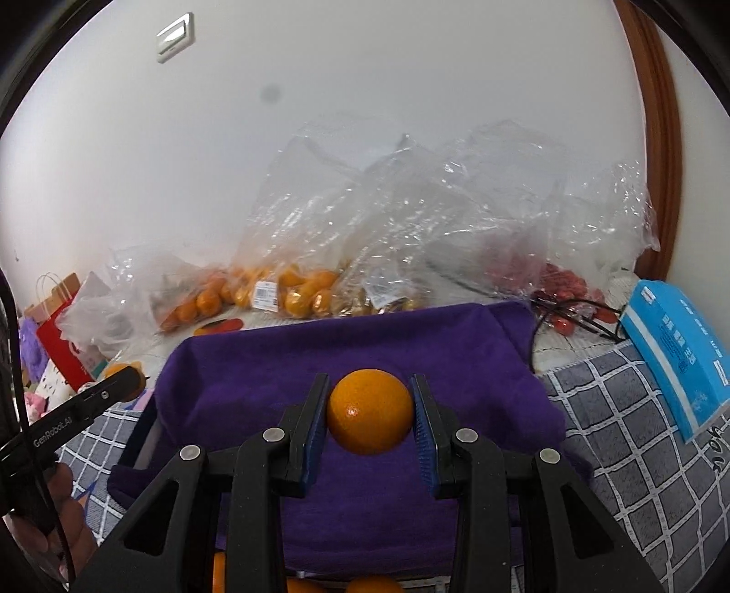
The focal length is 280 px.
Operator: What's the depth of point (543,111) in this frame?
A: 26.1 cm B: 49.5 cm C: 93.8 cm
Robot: A: 26.1 cm
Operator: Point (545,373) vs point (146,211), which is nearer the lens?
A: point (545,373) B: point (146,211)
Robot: A: point (545,373)
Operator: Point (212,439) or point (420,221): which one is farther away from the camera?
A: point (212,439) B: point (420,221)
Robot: B: point (420,221)
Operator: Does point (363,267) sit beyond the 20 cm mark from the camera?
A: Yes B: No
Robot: A: Yes
